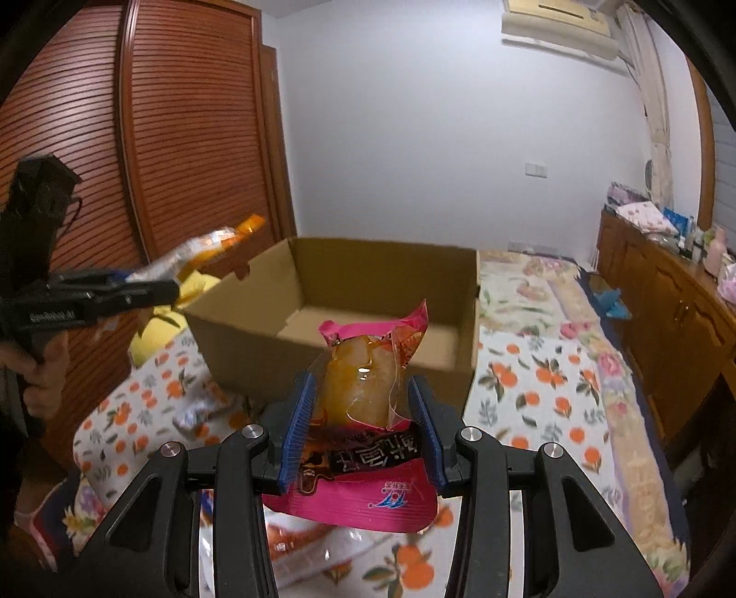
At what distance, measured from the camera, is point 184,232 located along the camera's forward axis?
2.777ft

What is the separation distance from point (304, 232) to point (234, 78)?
66.14 inches

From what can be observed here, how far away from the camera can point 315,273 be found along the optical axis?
47.3cm

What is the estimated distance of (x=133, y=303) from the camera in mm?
141

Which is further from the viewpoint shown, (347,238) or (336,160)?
(336,160)

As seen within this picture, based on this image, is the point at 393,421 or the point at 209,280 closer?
the point at 393,421

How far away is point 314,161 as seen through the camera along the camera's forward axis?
6.851 ft

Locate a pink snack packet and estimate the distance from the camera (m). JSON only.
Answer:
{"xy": [368, 387], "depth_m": 0.108}

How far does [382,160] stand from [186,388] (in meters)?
2.031

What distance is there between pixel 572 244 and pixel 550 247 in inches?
8.05

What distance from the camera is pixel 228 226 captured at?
3.456 feet

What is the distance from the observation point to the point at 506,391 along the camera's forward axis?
301mm

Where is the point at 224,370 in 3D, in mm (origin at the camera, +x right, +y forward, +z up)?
(-165, 310, -80)

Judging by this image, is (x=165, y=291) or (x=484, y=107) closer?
(x=165, y=291)

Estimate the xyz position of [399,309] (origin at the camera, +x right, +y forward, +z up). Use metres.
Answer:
(0.063, 0.447, -0.007)

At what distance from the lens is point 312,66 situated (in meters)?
1.628

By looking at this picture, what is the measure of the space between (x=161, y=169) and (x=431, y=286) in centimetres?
91.7

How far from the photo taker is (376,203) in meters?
2.124
